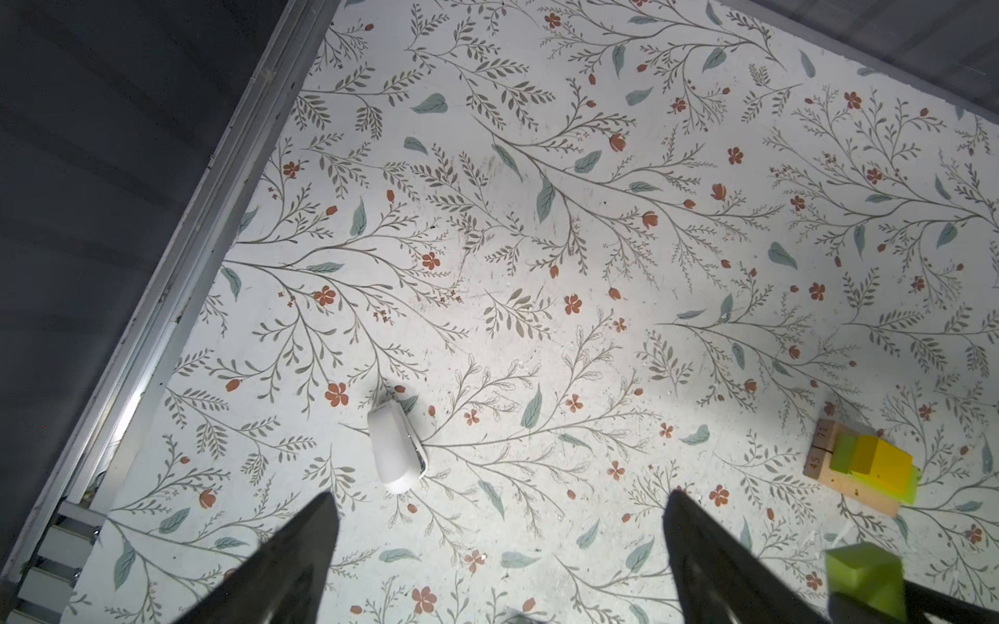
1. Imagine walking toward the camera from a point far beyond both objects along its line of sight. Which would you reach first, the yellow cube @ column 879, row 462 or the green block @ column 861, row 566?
the yellow cube
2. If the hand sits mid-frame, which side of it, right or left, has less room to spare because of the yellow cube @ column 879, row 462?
right
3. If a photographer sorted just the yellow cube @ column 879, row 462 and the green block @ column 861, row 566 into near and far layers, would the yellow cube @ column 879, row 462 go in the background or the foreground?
the background
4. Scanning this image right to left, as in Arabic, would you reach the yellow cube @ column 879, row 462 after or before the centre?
before
